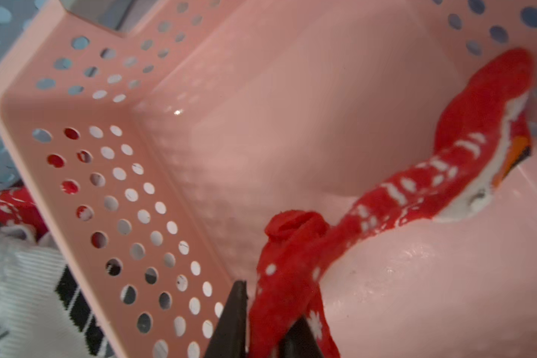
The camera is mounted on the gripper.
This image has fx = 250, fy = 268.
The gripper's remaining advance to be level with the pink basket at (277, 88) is 0.104 m.
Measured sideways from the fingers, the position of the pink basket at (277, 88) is 0.012 m to the right.
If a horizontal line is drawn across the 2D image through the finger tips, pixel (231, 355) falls below it.
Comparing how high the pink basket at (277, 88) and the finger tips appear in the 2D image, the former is higher.
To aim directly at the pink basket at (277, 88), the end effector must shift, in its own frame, up.
